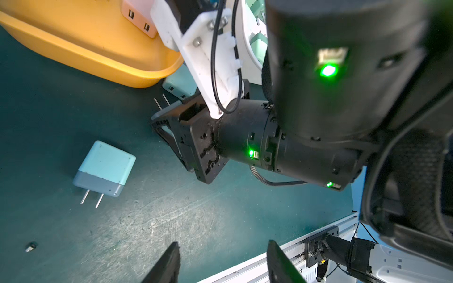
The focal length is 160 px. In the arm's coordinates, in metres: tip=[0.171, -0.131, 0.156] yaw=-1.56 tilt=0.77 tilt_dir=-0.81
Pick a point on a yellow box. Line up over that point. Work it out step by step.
Yellow box: at (81, 32)
Going straight down, the gripper lands at: (161, 194)
Offset right in the image: about -0.083 m
Offset up in the image: about 0.169 m
Image right, in the arm's axes = (cos(yaw), sin(yaw)) = (cos(-1.56), sin(-1.56)) = (0.011, -1.000)
Image up, in the arm's axes = (-sin(yaw), cos(yaw)) = (1.000, 0.011)
Move = offset right * image right + offset up * image up = -0.083 * (0.011, -1.000) + 0.169 * (1.000, 0.011) = (0.168, 0.085) m
New position = tip + move = (0.171, -0.131) + (0.168, 0.085) = (0.339, -0.046) m
Length of the move = sqrt(0.168^2 + 0.085^2) = 0.188 m
Already lined up (within 0.02 m)? 0.188 >= 0.02, so no
